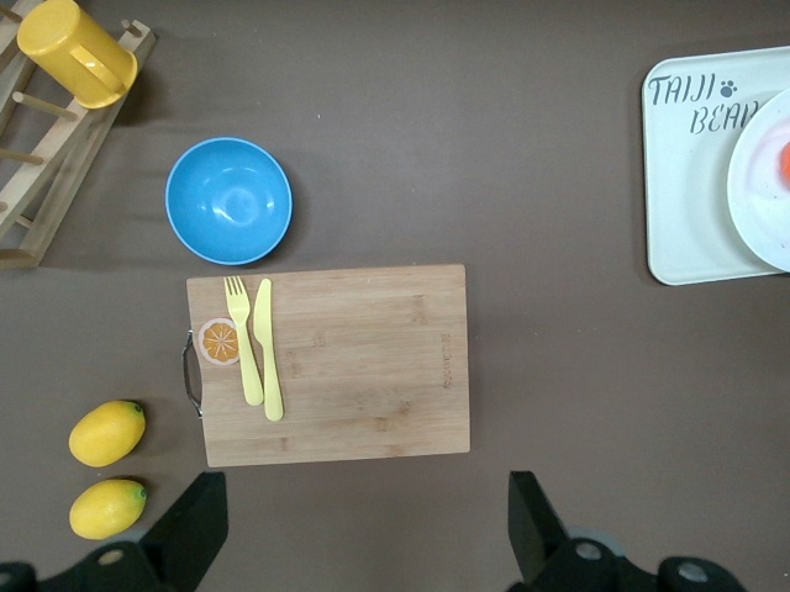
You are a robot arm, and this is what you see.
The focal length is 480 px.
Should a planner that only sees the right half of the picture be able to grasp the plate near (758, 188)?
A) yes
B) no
A) yes
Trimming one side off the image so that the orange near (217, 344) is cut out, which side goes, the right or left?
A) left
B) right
A) left
